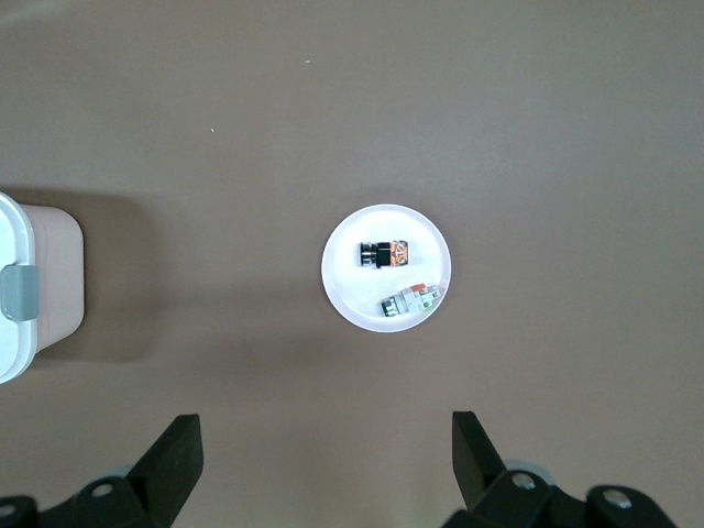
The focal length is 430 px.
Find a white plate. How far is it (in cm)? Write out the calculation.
Pixel: (355, 288)
Opposite edges: (321, 268), (450, 268)
Apparent span = 450 - 321 = 129 px
True span ≈ 18.6 cm
Depth = focal length × true span / apparent span = 430 × 18.6 / 129 = 62.0 cm
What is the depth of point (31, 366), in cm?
66.5
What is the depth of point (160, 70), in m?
0.610
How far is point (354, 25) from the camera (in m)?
0.594
